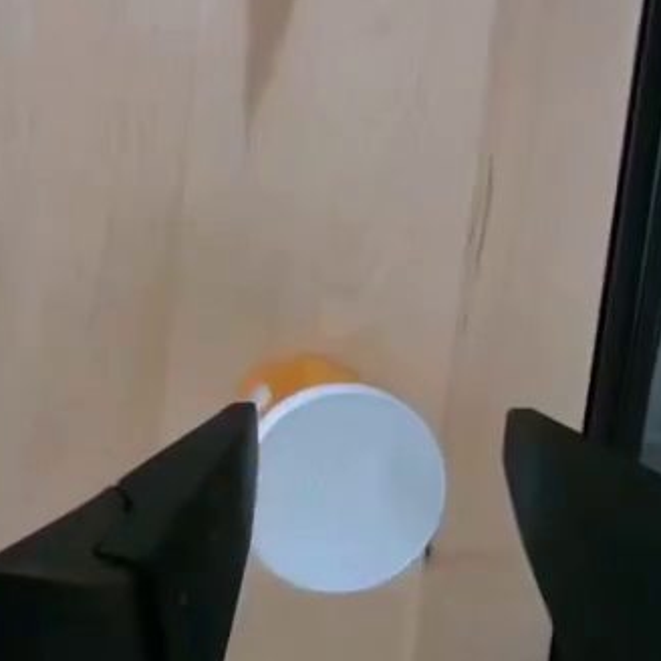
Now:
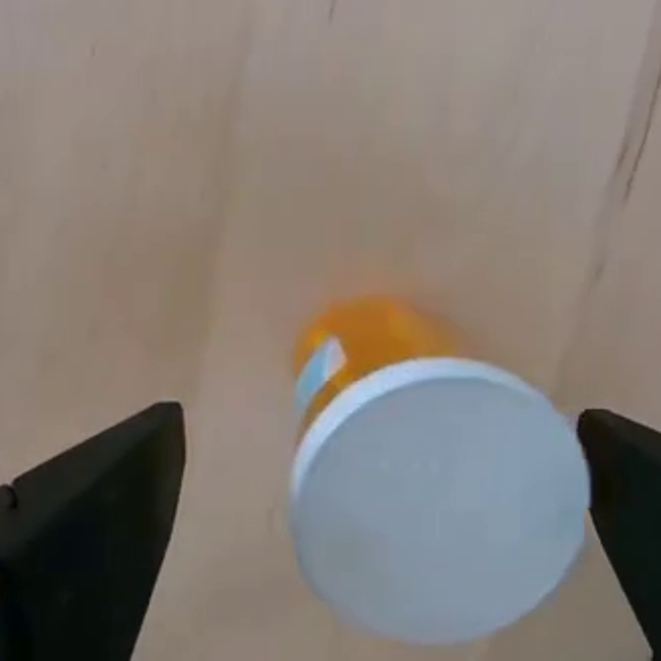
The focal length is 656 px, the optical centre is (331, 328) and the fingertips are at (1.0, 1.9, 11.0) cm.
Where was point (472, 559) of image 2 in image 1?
[368, 525]
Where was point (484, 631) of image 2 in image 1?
[379, 581]
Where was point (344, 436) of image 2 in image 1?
[271, 443]
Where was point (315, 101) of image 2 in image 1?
[239, 211]
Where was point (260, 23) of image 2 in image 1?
[195, 157]
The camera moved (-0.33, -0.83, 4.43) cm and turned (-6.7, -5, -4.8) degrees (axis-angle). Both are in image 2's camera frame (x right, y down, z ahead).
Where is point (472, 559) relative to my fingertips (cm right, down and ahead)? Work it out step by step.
In image 1: (368, 525)
Lens distortion: small
Corrected for the turn = (368, 525) rotated by (6.7, 5, 4.8) degrees = (411, 450)
Disparity in y = 450 − 559 = -109 px
Pixels from centre = 450 − 328 = 122 px
Depth = (focal length × move down − pixels from centre × move ahead) ÷ disparity = (656 × (-0.83) − 122 × 4.43) ÷ (-109) = (-544.48 − 540.46) ÷ (-109) = -1084.94 ÷ (-109) = 10.0 cm
Right of the camera = (x − centre x) × depth ÷ focal length = (472 − 331) × 10.0 ÷ 656 = 2.1 cm
Down from the camera = (y − centre y) × depth ÷ focal length = (559 − 328) × 10.0 ÷ 656 = 3.5 cm
From the fingertips = (right, down, depth) − fingertips = (2.1, 3.5, 10.0) − (1.0, 1.9, 11.0) = (1.1, 1.6, -1.0) cm
Between the fingers? maybe
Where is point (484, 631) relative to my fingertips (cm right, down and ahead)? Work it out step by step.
In image 1: (379, 581)
Lens distortion: small
Corrected for the turn = (379, 581) rotated by (6.7, 5, 4.8) degrees = (416, 503)
Disparity in y = 503 − 631 = -128 px
Pixels from centre = 503 − 328 = 175 px
Depth = (focal length × move down − pixels from centre × move ahead) ÷ disparity = (656 × (-0.83) − 175 × 4.43) ÷ (-128) = (-544.48 − 775.25) ÷ (-128) = -1319.73 ÷ (-128) = 10.3 cm
Right of the camera = (x − centre x) × depth ÷ focal length = (484 − 331) × 10.3 ÷ 656 = 2.4 cm
Down from the camera = (y − centre y) × depth ÷ focal length = (631 − 328) × 10.3 ÷ 656 = 4.8 cm
From the fingertips = (right, down, depth) − fingertips = (2.4, 4.8, 10.3) − (1.0, 1.9, 11.0) = (1.4, 2.9, -0.7) cm
Between the fingers? no
